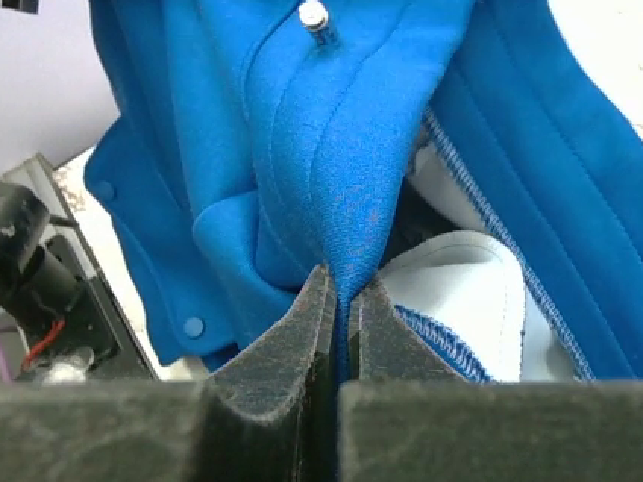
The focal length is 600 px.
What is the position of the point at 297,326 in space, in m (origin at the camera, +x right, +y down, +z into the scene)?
(-0.004, 0.015, 0.104)

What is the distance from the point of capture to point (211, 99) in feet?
0.813

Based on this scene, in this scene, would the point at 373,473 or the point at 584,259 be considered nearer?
the point at 373,473

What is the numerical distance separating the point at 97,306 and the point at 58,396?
59.3cm

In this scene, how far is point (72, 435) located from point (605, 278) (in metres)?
0.202

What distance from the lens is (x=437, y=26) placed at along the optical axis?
17.2 cm

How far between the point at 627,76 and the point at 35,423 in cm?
63.8

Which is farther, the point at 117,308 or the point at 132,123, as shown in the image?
the point at 117,308

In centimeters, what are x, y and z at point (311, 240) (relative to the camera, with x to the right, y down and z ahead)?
(-0.2, 0.0, 16.0)

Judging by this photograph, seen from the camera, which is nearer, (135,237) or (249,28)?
(249,28)

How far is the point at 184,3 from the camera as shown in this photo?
27.3 centimetres

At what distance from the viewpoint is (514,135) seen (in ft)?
0.632

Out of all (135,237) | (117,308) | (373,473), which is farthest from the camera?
(117,308)

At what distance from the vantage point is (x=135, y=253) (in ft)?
1.424

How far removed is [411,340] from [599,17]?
66.9 cm

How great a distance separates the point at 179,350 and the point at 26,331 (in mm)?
223

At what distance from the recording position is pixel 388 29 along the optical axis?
0.592 ft

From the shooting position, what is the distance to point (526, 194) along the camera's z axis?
0.648ft

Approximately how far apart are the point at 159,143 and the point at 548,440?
0.366m

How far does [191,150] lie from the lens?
0.250 metres

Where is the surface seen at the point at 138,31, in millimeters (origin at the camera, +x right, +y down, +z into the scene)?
(-97, -111, 316)

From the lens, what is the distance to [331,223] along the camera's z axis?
14.0 centimetres

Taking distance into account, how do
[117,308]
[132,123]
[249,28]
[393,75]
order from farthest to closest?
[117,308] → [132,123] → [249,28] → [393,75]
